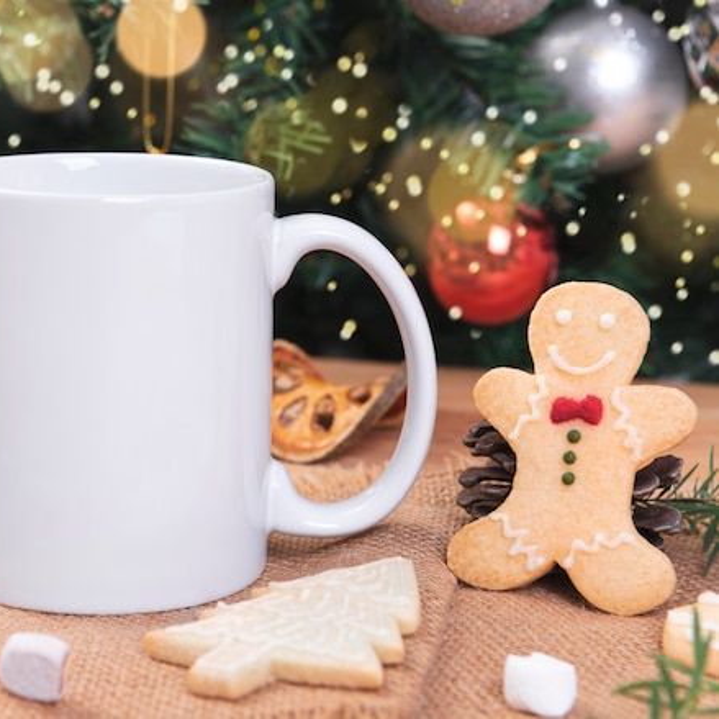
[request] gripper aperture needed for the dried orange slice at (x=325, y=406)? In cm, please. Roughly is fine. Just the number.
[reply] 4
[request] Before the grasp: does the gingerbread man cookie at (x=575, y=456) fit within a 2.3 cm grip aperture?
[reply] no
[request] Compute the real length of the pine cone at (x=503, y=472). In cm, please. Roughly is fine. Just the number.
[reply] 6
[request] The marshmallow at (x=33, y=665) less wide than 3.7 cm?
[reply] yes
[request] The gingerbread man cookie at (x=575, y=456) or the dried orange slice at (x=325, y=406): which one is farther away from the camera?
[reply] dried orange slice
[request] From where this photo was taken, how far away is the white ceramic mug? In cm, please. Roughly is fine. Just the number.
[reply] 48
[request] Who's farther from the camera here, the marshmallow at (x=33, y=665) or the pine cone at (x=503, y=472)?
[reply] pine cone
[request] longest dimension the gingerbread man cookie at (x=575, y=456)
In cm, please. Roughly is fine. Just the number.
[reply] 8
